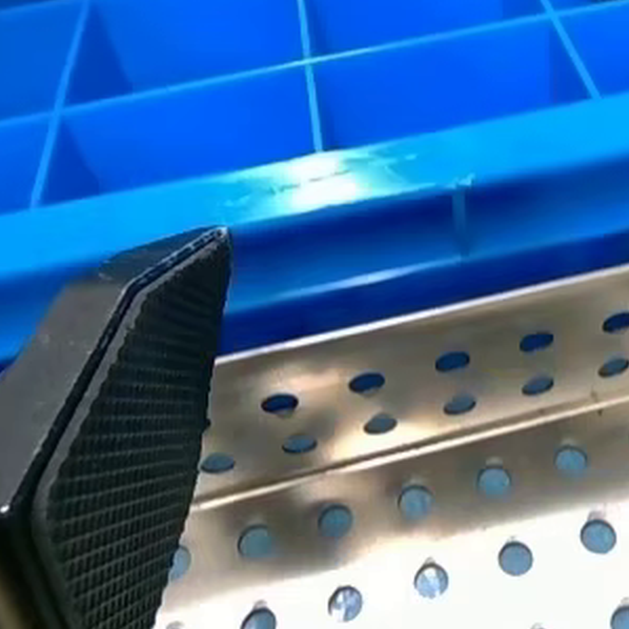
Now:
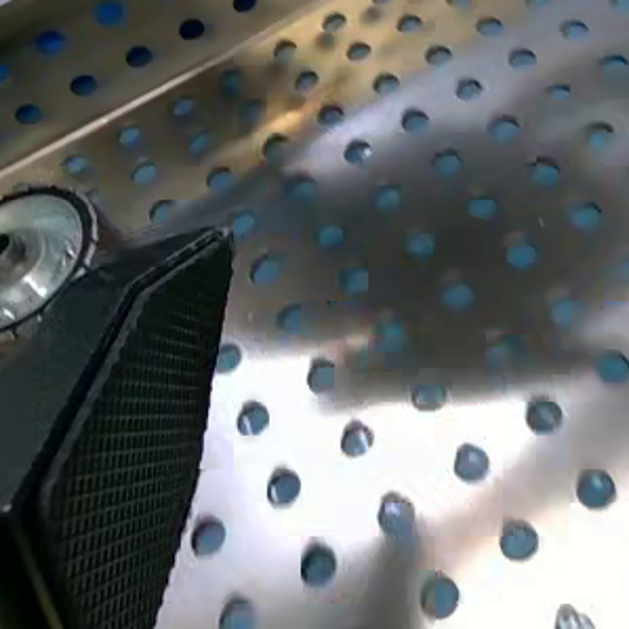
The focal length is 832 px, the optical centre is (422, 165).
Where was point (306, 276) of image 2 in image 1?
out of view
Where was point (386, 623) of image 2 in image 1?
out of view
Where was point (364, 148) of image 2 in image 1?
out of view
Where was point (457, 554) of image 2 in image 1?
out of view
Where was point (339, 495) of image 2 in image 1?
out of view
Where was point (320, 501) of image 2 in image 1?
out of view
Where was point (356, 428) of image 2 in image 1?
out of view
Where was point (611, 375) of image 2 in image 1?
out of view
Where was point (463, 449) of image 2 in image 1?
out of view
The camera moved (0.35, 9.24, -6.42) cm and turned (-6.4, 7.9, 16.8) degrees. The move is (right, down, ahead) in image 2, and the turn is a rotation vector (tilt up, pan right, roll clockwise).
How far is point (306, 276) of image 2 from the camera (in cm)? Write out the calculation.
In image 1: out of view, so can't triangulate
Estimated depth ≈ 17.5 cm
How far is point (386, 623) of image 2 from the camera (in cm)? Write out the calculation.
In image 1: out of view, so can't triangulate
Estimated depth ≈ 13.3 cm
